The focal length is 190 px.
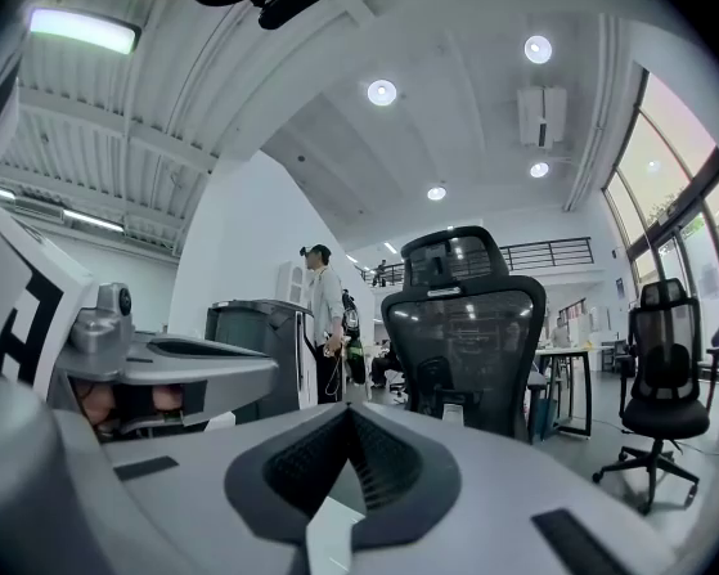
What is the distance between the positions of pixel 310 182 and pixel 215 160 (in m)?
4.057

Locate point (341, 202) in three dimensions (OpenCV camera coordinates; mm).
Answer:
(-555, -2746, 6040)

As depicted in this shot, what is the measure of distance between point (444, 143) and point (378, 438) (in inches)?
217.57

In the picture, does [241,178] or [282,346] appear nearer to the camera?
[282,346]

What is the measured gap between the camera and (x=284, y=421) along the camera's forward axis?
2.86 inches

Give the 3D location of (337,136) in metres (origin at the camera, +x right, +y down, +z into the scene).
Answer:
(-0.460, -3.533, 3.972)

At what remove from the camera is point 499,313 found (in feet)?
1.520

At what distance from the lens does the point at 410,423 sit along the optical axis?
73 mm

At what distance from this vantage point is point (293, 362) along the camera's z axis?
115.1 centimetres

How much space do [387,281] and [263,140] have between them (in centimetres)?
586.4

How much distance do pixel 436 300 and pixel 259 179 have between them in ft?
9.376

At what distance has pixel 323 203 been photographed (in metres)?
6.073

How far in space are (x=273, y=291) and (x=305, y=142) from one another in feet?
12.754

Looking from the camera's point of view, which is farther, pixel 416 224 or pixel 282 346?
pixel 416 224

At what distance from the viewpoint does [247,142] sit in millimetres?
1336

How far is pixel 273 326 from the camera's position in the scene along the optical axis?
1055 mm

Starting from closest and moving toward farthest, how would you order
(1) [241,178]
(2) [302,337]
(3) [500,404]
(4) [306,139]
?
1. (3) [500,404]
2. (2) [302,337]
3. (1) [241,178]
4. (4) [306,139]

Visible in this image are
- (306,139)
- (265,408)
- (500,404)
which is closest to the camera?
(500,404)

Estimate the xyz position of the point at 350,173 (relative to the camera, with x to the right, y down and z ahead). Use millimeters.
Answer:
(-215, -3152, 4986)

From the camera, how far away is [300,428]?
2.65 inches

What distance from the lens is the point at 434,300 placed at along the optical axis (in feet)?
1.883

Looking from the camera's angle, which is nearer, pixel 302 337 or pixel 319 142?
pixel 302 337

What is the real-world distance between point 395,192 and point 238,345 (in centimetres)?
586.5
